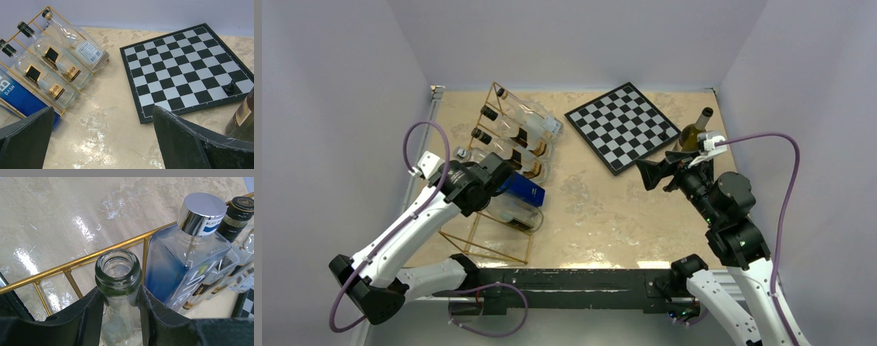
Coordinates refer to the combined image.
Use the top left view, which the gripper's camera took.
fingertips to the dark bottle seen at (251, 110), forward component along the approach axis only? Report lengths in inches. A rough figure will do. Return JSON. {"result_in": 3}
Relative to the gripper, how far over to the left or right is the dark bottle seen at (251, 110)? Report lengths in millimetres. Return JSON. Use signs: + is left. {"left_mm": -244}
